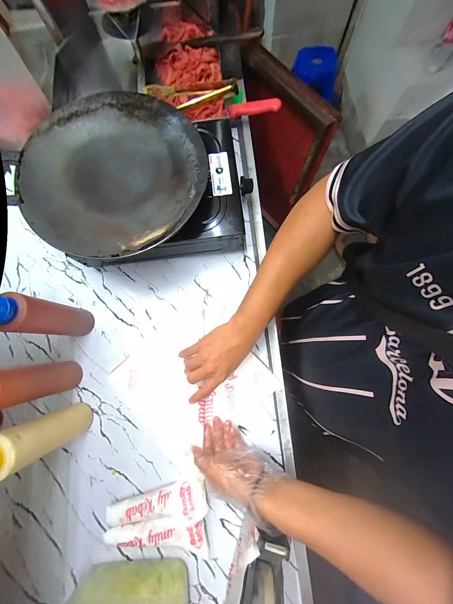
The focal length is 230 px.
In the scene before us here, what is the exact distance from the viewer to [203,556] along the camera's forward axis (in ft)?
1.313

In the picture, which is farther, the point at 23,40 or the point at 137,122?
the point at 23,40

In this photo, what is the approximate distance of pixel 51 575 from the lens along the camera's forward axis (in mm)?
404

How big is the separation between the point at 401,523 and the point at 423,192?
15.06 inches

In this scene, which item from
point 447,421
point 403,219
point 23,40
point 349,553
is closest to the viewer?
point 447,421

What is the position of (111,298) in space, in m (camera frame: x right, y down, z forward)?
(-0.258, -0.007, 0.506)

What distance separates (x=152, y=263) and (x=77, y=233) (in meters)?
0.156

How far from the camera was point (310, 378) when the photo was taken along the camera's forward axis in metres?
0.379

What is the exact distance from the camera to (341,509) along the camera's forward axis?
30.6 cm

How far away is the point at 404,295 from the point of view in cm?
20.6

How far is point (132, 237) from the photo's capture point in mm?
383

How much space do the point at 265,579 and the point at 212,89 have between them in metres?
0.881

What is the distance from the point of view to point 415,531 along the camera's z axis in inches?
10.57

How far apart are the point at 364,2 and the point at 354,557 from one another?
7.276 feet

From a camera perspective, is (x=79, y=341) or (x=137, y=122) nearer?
(x=137, y=122)

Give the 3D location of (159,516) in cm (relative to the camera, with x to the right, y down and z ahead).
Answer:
(-11.8, 37.8, 39.7)

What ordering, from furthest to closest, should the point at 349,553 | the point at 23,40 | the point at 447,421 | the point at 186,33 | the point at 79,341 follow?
the point at 23,40
the point at 186,33
the point at 79,341
the point at 349,553
the point at 447,421

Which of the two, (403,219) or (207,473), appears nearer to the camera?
(403,219)

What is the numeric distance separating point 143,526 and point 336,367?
431 millimetres

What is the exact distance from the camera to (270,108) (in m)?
0.544

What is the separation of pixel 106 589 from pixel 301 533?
1.034 ft

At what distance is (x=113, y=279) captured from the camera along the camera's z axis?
51.0cm

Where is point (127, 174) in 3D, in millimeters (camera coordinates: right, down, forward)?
(-177, -227, 402)
